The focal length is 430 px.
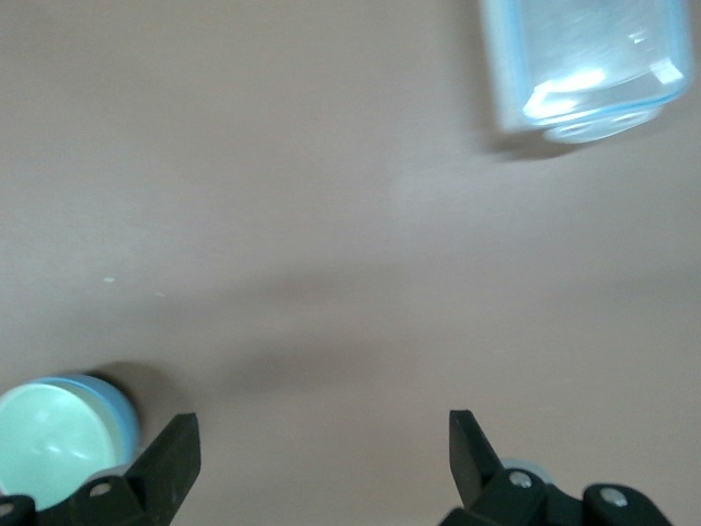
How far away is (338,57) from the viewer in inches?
15.99

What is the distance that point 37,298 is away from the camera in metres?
0.45

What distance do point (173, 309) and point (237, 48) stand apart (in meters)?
0.27

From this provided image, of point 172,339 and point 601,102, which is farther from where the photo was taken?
point 172,339

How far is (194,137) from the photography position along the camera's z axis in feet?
1.39

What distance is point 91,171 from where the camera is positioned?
433 millimetres

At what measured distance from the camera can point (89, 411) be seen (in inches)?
15.78

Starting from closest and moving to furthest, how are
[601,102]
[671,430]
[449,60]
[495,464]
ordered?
[495,464], [601,102], [449,60], [671,430]

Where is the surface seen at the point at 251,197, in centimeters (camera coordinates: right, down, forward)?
(-10.2, -6.7, 42.6)

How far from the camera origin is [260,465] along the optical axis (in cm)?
45.8

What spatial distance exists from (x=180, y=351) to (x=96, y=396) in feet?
0.28

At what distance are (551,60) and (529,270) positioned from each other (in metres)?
0.19

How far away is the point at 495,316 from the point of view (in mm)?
425

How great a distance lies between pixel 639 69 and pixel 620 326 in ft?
0.77

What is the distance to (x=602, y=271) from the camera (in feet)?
1.36

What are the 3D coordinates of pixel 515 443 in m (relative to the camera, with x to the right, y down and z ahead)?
(0.168, 0.185, 0.436)

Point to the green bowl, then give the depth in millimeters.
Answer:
(48, 445), 429 millimeters

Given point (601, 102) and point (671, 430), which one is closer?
point (601, 102)
